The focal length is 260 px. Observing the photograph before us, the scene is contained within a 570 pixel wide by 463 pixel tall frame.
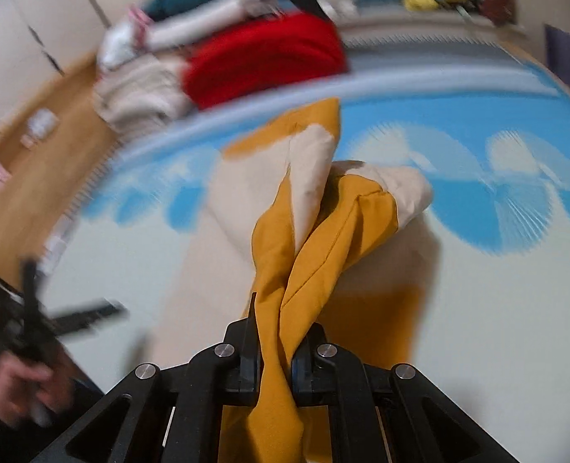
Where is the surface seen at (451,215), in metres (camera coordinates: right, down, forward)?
(0.263, -0.025, 0.347)

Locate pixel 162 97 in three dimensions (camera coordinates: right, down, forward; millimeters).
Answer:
(-473, -527, 832)

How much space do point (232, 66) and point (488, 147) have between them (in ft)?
2.531

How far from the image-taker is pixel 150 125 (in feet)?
3.192

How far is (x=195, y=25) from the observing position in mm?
682

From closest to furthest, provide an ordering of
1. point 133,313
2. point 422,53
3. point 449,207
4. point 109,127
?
point 449,207 → point 133,313 → point 422,53 → point 109,127

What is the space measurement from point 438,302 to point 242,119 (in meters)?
0.703

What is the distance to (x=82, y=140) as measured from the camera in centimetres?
95.0

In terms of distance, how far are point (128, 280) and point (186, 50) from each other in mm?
873

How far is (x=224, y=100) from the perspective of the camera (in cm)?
84.7

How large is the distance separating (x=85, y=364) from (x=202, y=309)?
0.358 meters

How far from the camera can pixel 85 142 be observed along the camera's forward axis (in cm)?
97.0

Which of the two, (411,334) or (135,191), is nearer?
(411,334)

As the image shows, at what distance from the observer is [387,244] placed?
13.93 inches

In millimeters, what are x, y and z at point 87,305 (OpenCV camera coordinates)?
(-504, 190, 500)

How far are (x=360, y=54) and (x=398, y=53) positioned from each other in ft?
0.522

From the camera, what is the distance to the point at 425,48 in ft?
2.460

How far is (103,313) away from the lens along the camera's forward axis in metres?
0.280

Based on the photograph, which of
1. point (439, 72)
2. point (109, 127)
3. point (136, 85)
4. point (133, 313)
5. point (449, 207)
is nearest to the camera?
point (449, 207)

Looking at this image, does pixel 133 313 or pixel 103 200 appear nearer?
pixel 133 313

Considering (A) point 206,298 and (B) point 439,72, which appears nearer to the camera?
(A) point 206,298

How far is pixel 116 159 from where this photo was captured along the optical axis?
3.235 ft

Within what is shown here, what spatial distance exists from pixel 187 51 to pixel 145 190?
1.928 feet
